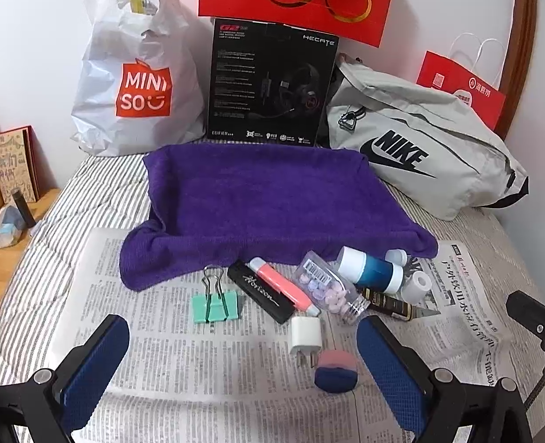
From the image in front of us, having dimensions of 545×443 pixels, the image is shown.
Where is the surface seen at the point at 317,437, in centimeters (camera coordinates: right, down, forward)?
(4.0, 16.4, 16.0)

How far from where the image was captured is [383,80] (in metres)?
0.405

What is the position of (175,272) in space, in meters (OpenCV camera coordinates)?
(-0.099, 0.052, 0.264)

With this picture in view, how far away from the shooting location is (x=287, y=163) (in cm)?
44.5

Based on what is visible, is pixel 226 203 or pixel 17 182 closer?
pixel 226 203

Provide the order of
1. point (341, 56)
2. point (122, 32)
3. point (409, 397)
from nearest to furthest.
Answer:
point (409, 397) < point (122, 32) < point (341, 56)

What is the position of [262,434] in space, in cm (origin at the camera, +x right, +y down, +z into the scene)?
(-0.3, 15.6, 15.7)

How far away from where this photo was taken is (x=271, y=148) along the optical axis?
1.419 ft

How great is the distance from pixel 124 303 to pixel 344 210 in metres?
0.310

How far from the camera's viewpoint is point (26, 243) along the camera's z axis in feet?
1.435

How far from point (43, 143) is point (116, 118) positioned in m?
0.387

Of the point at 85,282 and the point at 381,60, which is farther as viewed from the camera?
the point at 381,60

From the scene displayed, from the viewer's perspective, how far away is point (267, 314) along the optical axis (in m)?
0.253

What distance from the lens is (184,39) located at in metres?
0.319

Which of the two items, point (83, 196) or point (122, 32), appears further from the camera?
point (83, 196)

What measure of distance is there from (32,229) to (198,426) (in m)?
0.627

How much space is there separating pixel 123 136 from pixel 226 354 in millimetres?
370

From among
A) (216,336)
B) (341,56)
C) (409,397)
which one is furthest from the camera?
(341,56)

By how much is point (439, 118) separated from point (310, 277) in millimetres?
382

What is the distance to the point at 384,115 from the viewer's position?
0.452m

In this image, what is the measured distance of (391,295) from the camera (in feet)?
0.960

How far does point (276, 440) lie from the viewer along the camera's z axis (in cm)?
15.5

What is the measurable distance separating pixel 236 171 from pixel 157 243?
20.7cm
